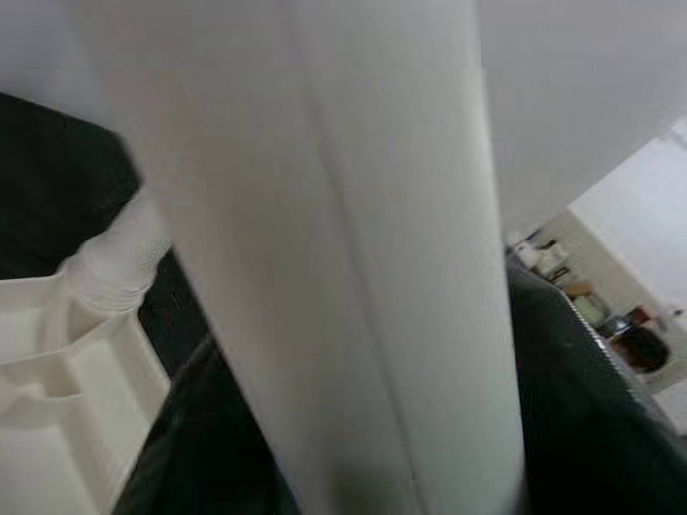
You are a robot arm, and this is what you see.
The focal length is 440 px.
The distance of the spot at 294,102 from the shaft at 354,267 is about 20 mm.
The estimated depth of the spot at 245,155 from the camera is 49 mm.
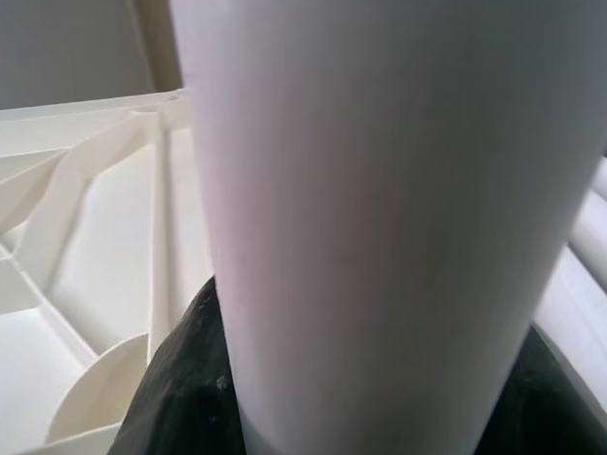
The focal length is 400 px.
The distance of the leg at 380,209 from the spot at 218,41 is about 29 mm.
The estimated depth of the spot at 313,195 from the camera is 50 mm.
